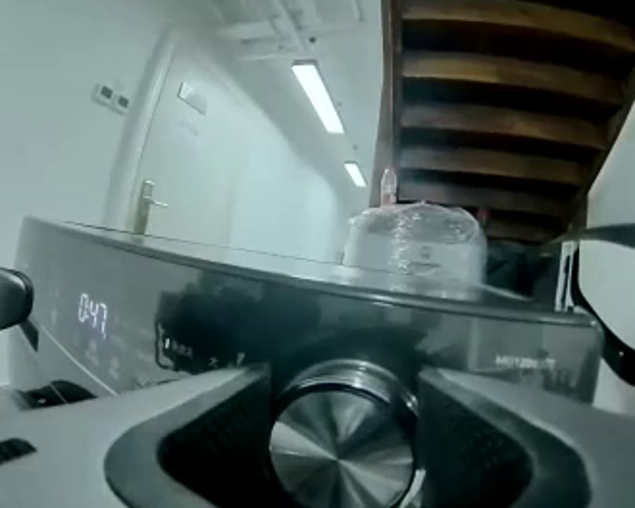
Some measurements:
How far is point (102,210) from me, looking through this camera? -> Around 1.32 meters.
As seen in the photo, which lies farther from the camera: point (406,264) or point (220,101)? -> Point (220,101).
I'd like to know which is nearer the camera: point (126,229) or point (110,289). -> Point (110,289).
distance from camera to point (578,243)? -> Around 0.80 meters.
